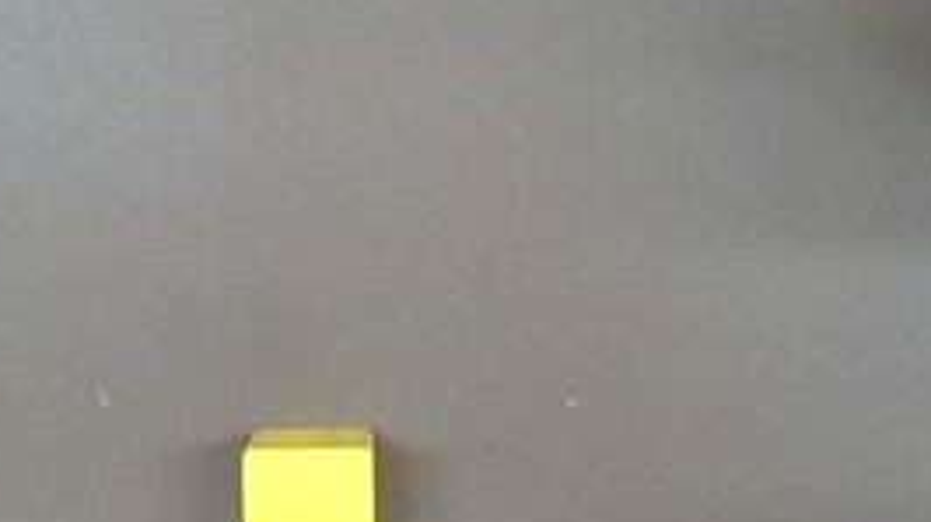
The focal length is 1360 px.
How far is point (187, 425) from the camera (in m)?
0.566
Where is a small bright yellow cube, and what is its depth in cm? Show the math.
Position in the image: (309, 478)
Edge pixels: (243, 502), (372, 502)
Size in pixels = 372 − 243 = 129 px
True size ≈ 4.9 cm
Distance = focal length × true size / size in pixels = 1360 × 4.9 / 129 = 51.7 cm
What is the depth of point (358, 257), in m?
0.548
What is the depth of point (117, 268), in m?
0.553
